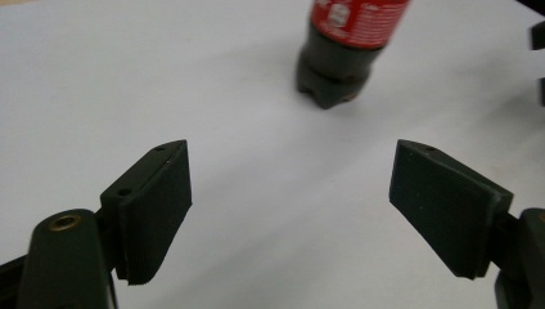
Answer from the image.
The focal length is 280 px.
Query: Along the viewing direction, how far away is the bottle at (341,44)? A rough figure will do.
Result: About 8 inches
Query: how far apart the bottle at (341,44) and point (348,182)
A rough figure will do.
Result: About 4 inches
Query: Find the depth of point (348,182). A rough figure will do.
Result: About 8 inches
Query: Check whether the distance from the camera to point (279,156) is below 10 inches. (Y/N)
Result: Y
